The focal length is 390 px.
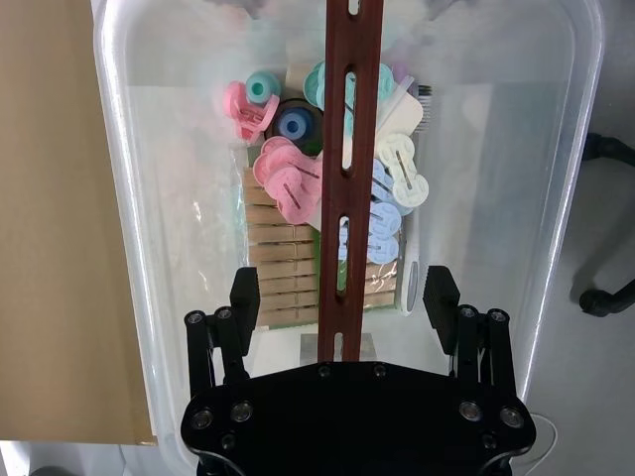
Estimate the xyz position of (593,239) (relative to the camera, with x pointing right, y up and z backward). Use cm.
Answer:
(68.9, -0.2, -95.4)

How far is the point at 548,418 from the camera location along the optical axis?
1.191 m

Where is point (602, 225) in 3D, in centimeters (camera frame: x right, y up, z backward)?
(69.9, 3.2, -93.8)

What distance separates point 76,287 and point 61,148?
14.2 cm

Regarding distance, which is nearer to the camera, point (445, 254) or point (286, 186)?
point (286, 186)

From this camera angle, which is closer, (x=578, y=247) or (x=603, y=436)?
(x=578, y=247)

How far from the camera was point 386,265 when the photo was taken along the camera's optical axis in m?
0.318

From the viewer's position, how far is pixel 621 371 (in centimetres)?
111.7

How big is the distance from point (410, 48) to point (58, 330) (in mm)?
440

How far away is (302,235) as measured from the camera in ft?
0.993

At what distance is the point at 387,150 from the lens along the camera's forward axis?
272mm

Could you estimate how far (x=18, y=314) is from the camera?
0.408m

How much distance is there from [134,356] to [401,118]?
37.2 cm

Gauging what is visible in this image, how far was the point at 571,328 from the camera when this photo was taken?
3.474ft

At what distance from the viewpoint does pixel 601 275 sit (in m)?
0.996

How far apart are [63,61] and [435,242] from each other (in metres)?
0.353

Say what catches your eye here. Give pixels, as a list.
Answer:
- basket (128, 198)
- handle (350, 130)

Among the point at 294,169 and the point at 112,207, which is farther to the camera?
the point at 112,207
